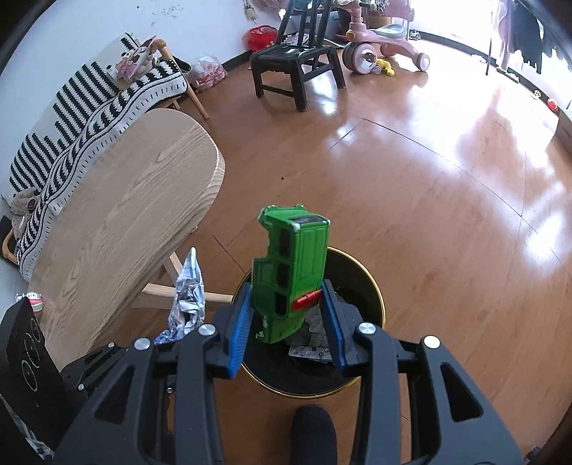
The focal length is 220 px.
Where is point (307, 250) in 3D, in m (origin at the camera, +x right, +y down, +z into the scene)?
(0.010, 0.007, 0.102)

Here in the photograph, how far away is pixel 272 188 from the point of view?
78.7 centimetres

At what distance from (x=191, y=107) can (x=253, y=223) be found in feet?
4.299

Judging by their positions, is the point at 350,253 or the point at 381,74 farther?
the point at 381,74

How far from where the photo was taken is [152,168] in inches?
10.73

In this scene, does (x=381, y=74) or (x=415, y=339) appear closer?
(x=415, y=339)

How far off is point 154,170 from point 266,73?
1563 mm

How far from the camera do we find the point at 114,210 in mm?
261

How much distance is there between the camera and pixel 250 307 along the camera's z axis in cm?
10.6

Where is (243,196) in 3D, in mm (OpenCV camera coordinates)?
(-160, -145, 802)

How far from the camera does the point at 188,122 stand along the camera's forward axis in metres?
0.310

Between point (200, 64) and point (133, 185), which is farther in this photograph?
point (200, 64)

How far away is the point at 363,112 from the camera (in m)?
0.881

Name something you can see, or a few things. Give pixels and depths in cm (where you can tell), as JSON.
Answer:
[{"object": "pink tricycle", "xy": [395, 44]}, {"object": "green toy truck", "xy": [293, 265], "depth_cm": 9.9}, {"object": "striped sofa", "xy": [89, 107]}, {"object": "black chair", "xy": [293, 68], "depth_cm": 80.3}, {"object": "wrapper", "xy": [190, 290], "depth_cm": 16.3}]

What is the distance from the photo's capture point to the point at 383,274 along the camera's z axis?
558 mm

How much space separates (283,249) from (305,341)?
445 millimetres

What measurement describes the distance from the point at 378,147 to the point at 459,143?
0.417 m

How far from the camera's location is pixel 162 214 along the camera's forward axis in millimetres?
217
